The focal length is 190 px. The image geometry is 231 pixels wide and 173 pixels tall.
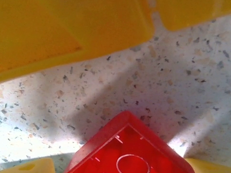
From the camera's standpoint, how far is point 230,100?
0.073 metres

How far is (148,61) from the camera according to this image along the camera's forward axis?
0.246ft

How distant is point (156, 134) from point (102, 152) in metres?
0.028

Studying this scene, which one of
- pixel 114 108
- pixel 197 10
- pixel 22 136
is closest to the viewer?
pixel 197 10

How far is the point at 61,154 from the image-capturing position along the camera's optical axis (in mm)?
107

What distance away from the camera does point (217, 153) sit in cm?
8.3

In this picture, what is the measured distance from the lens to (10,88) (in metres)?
0.098

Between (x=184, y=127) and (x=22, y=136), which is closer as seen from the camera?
(x=184, y=127)

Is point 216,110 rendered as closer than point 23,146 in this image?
Yes

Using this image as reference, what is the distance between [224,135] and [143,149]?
3.9 centimetres

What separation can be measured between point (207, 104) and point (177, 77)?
0.056ft

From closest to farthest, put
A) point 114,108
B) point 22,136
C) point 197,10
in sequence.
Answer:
point 197,10 < point 114,108 < point 22,136

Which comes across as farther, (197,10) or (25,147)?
(25,147)

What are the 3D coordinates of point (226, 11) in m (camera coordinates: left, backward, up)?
(-0.036, -0.062, 0.025)

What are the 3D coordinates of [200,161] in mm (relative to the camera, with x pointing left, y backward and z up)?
(-38, -81, -33)

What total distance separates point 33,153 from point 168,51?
0.098 meters

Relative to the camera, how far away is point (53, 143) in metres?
0.105

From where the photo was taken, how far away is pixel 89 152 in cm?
7.2

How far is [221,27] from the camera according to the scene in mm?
65

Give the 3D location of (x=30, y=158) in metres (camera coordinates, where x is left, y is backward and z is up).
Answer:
(0.054, -0.116, -0.046)

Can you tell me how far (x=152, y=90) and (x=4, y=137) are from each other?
0.314 ft

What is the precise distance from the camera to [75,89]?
0.290ft

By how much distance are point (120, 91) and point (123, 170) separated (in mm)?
33
